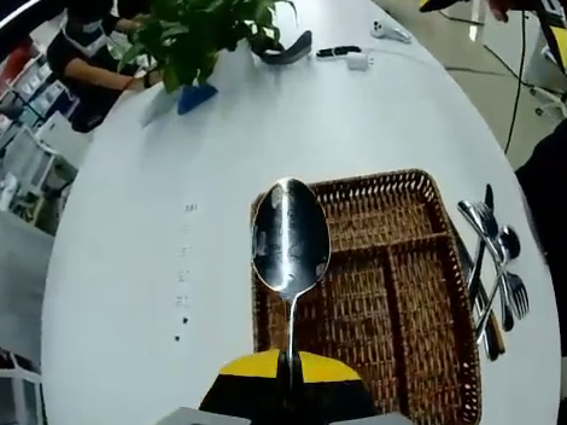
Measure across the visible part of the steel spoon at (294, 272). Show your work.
True size ≈ 3.7 cm
Edge pixels: (256, 272), (325, 272)
Size in pixels = 325 − 256 = 69 px
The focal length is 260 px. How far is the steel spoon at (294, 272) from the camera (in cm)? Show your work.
Distance = focal length × true size ÷ size in pixels = 260 × 3.7 ÷ 69 = 13.9 cm
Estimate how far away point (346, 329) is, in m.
0.30
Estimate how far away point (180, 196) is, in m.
0.47
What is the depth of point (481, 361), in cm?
23.9
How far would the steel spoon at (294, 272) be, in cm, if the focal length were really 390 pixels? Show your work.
Distance = focal length × true size ÷ size in pixels = 390 × 3.7 ÷ 69 = 20.9 cm
